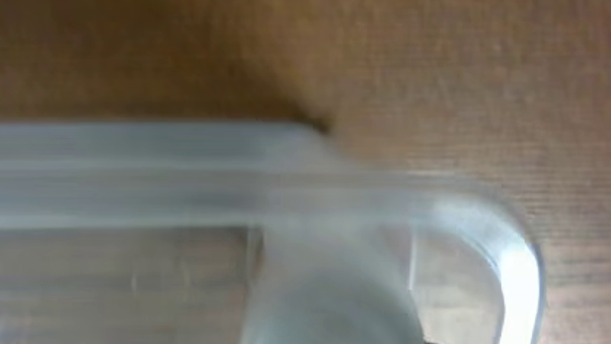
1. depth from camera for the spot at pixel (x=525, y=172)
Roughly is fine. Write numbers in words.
Eighteen centimetres.
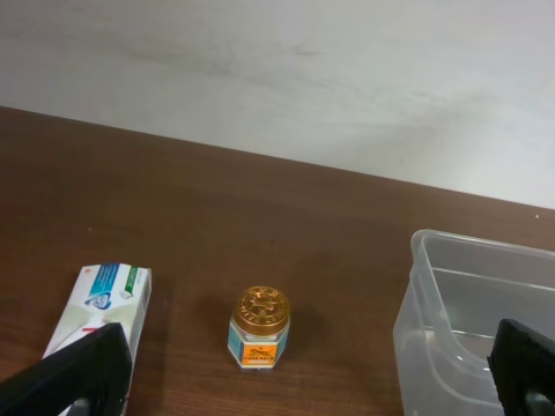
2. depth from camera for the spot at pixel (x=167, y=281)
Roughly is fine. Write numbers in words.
Thirty-five centimetres.
